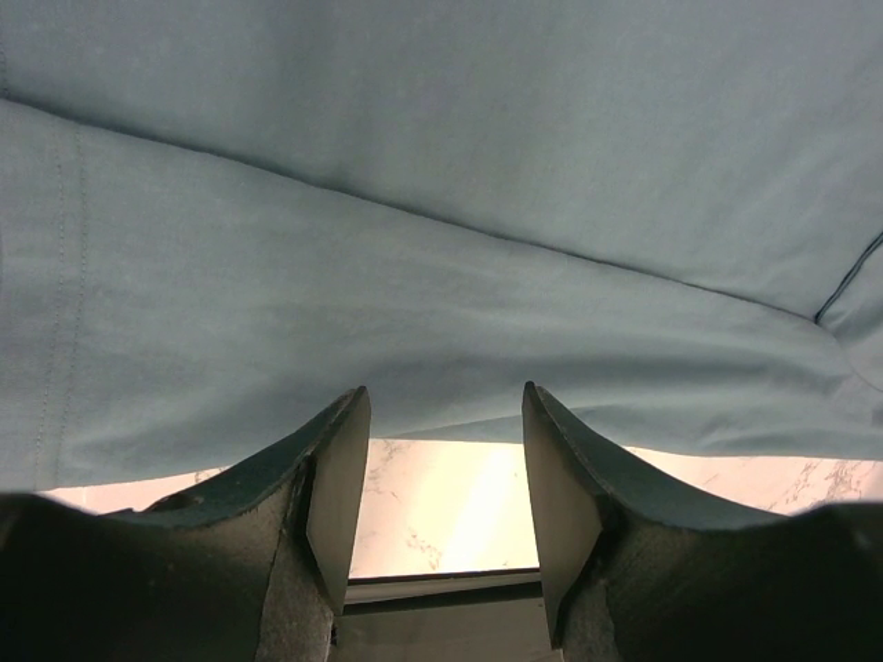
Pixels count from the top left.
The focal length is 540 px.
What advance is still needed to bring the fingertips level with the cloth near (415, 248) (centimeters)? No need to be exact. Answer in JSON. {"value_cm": 9}
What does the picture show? A grey-blue piece of fabric, possibly a garment, lies on a pale marble-patterned surface in front of two dark gripper fingers.
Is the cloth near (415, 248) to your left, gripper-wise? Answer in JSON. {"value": true}
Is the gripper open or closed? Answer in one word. Open
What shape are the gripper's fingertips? Tapered and pointed
